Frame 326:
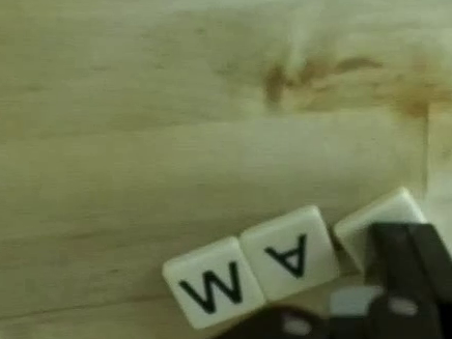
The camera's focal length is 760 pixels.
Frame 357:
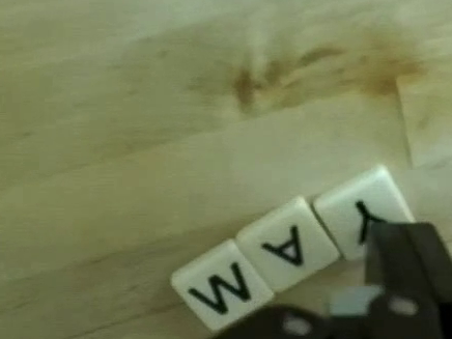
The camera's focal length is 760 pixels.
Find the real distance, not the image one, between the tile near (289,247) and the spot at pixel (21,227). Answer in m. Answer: 0.062
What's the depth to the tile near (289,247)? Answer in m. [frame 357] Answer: 0.178
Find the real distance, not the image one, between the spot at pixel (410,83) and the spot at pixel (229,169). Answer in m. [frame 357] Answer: 0.044
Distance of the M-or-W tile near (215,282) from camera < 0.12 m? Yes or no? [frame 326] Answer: No.
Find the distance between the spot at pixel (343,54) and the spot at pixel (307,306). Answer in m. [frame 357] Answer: 0.066
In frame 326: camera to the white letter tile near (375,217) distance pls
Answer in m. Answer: 0.169
